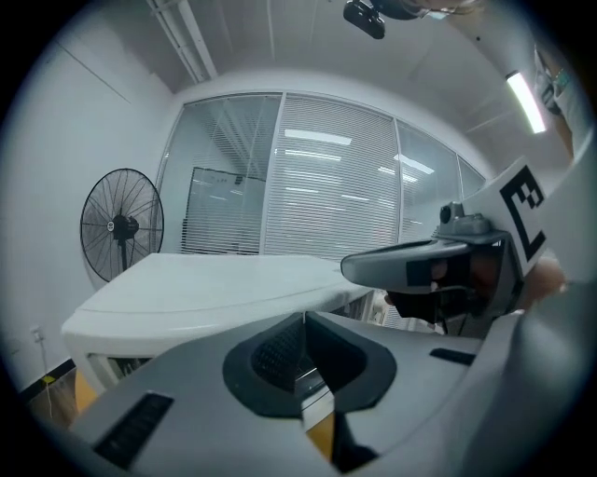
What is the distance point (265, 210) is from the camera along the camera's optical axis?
0.959 metres

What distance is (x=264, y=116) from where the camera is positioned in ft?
3.098

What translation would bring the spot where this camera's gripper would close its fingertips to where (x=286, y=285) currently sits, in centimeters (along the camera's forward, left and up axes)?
(6.9, 2.7, -1.0)

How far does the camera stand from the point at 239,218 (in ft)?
3.225

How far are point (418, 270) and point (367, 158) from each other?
3.968 feet

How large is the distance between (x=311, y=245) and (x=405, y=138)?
4.584 feet

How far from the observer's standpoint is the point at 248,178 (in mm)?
971

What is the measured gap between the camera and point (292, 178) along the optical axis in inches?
37.99

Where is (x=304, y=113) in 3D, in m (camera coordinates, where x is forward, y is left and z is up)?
(0.945, -0.025, 1.045)

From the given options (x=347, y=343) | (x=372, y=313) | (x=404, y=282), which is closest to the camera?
(x=347, y=343)

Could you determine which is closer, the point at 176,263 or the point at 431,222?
the point at 176,263

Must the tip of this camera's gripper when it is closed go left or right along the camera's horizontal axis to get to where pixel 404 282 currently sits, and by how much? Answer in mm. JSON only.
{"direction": "right", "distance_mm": 75}

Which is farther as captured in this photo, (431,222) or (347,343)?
(431,222)

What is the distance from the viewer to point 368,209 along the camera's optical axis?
1.010 m

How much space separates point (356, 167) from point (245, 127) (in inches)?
38.12

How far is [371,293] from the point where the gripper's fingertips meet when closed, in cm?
16.9

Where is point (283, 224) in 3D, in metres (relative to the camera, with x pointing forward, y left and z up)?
(0.976, 0.129, 0.090)

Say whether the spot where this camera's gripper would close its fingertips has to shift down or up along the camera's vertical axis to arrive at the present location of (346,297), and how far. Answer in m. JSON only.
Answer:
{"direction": "down", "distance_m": 0.025}

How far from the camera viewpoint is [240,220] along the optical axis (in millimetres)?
984

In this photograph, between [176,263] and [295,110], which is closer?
[176,263]

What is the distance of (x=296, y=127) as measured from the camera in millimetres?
947

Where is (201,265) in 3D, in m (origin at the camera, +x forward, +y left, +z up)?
(0.207, 0.171, -0.048)

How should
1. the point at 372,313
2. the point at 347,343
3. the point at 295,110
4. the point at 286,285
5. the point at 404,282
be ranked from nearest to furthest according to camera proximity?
the point at 347,343 → the point at 404,282 → the point at 286,285 → the point at 372,313 → the point at 295,110

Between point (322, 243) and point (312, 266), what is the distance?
70.3 cm

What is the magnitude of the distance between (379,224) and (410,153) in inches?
32.87

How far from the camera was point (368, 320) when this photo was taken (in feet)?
0.754

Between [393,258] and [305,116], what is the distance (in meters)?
1.326
